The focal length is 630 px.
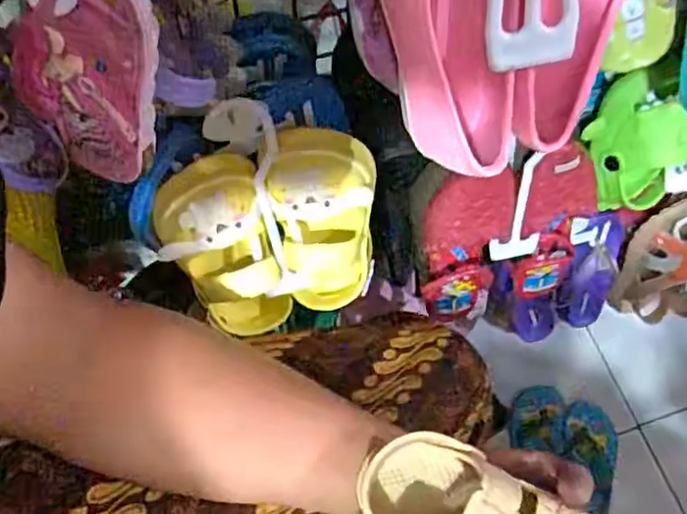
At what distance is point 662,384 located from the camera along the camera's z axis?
998mm

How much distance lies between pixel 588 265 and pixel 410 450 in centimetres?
51.4

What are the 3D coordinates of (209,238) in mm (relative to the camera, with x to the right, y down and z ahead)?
(-93, -13, 441)

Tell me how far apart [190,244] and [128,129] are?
0.431 ft

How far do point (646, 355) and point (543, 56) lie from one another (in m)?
0.863

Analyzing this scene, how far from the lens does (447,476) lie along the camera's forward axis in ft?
1.168

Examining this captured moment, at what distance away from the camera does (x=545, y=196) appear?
0.487 meters

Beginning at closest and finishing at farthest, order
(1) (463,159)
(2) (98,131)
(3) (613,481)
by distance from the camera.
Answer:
(1) (463,159) → (2) (98,131) → (3) (613,481)

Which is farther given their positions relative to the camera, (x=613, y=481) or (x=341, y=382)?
(x=613, y=481)

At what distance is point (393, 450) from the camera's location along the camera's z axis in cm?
35.6

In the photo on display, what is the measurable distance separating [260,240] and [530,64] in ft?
0.824

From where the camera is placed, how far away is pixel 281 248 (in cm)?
46.8

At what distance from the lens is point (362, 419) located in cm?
40.0

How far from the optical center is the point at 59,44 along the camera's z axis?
0.291 m

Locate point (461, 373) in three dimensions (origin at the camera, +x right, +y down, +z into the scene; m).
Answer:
(0.091, 0.090, 0.491)

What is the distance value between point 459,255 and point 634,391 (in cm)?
63.6

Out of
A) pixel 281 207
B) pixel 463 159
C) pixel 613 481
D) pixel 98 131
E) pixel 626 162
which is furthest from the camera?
pixel 613 481

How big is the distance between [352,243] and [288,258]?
49 mm

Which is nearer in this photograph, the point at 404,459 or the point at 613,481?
the point at 404,459

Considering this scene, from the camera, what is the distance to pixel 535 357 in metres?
1.037

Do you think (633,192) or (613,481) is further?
(613,481)

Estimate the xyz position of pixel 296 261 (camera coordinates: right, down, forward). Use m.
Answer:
(-0.034, 0.003, 0.467)

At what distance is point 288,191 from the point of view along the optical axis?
440mm
